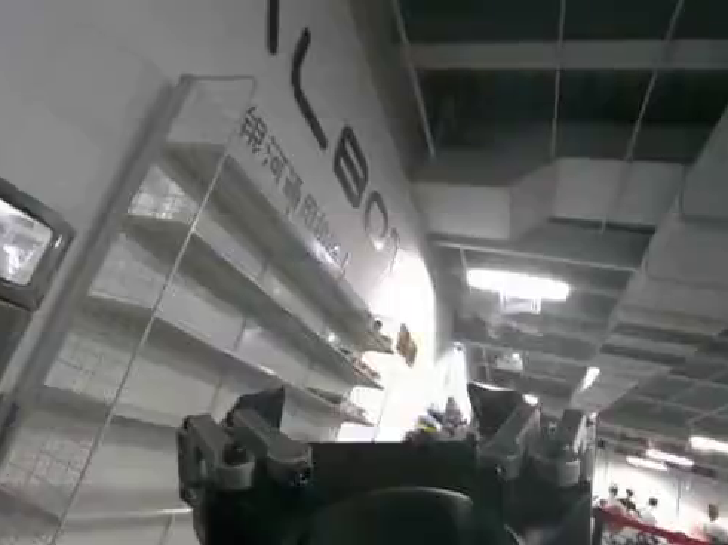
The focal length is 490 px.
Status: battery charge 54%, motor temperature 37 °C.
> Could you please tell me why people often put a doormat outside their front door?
People use a doormat to wipe dirt and water off their shoes before going inside.
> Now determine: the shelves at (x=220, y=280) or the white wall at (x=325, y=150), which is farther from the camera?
white wall
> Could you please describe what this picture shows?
A tilted view from behind a dark gripper shows a large indoor space with mostly empty shelves along a white wall with dark lettering, bright ceiling lights, and a few people in the distance.
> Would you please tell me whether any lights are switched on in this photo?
Yes, there are bright lights on overhead.
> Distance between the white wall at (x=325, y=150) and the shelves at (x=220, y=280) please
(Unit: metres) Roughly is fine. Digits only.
1.5
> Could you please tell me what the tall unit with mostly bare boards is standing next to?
The white wall with lettering
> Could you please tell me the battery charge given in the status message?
The battery charge is 54%.
